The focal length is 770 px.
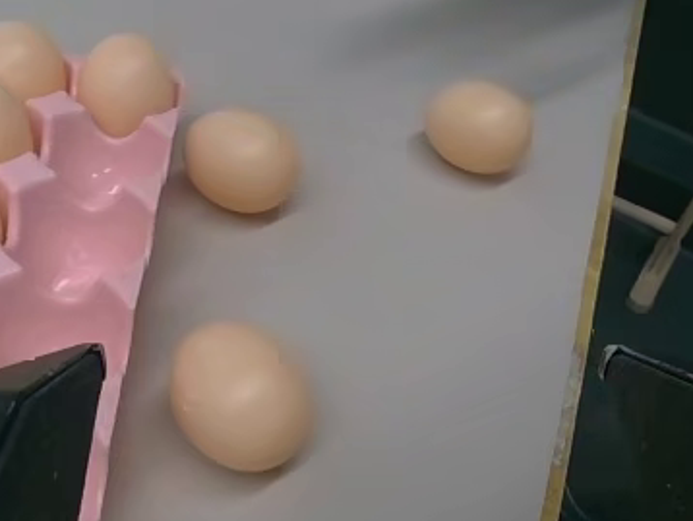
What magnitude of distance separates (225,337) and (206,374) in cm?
1.4

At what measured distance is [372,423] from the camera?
0.772 ft

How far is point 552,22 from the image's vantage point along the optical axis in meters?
0.457

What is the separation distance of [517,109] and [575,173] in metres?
0.046

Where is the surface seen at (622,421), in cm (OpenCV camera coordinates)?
(3.6, 2.1, 10.0)

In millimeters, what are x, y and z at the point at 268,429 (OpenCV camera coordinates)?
(-21, 45, 201)

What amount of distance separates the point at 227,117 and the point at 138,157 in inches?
1.44

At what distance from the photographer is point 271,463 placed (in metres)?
0.207

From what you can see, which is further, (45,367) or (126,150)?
(126,150)

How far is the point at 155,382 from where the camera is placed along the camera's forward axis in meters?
0.232

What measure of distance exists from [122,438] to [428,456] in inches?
3.62

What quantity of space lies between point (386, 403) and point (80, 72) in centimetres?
17.3

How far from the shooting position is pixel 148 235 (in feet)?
0.794

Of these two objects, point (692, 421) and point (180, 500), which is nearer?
point (692, 421)

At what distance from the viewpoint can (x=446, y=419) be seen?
0.792ft

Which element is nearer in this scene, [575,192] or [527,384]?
[527,384]

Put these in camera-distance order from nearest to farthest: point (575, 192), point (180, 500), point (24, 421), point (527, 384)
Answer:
point (24, 421), point (180, 500), point (527, 384), point (575, 192)

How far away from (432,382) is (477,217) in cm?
9.1

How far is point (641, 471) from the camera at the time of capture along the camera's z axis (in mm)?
94

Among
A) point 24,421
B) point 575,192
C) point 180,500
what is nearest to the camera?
point 24,421

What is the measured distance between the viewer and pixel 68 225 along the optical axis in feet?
0.828

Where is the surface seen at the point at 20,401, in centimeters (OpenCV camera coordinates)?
(-3.2, 1.4, 7.2)

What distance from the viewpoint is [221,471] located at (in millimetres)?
213
